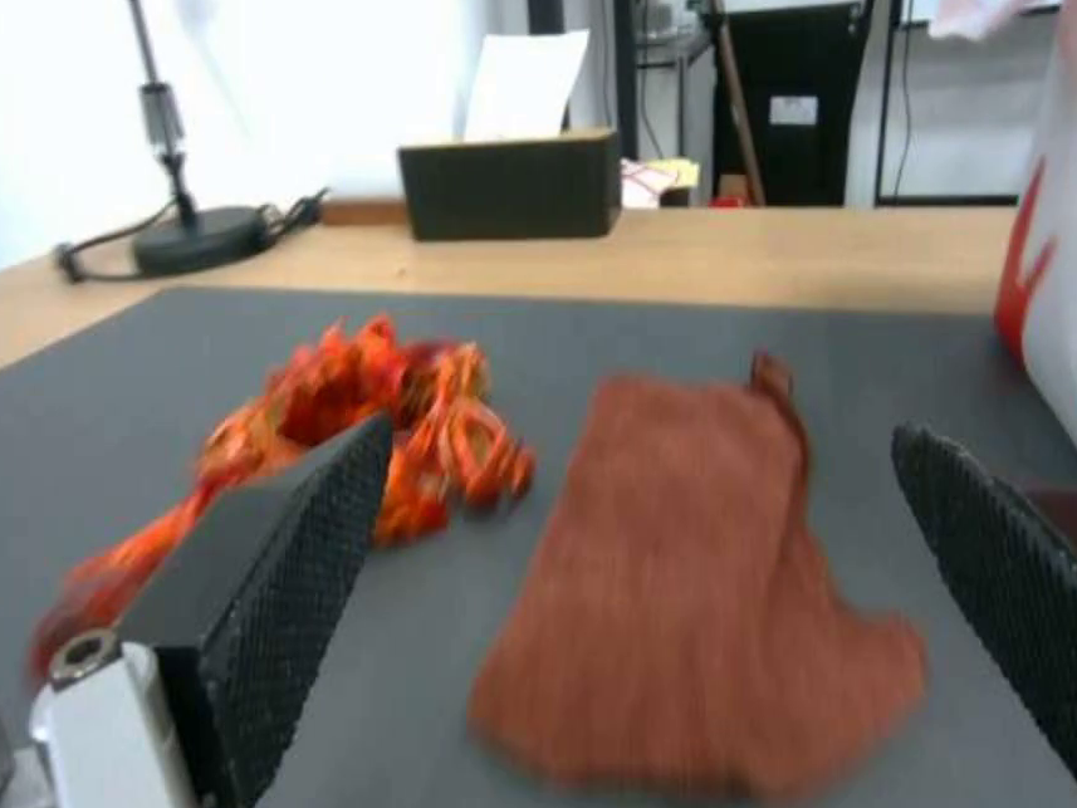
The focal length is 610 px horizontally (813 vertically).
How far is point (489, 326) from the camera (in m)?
0.50
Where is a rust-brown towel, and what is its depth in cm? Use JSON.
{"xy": [694, 581], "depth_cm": 21.9}
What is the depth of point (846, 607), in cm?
23.5
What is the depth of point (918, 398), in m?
0.37
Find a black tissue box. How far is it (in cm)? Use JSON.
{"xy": [508, 185], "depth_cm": 66.8}
